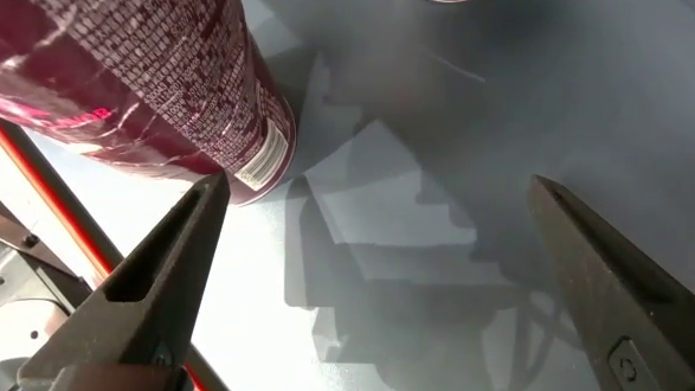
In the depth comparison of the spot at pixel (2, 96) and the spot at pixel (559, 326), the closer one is the spot at pixel (2, 96).
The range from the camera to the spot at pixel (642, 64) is 20.8 cm.
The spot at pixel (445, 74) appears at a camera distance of 20.3 cm.
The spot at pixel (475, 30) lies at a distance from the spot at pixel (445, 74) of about 3.1 cm.
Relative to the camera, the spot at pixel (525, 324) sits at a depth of 18.2 cm.
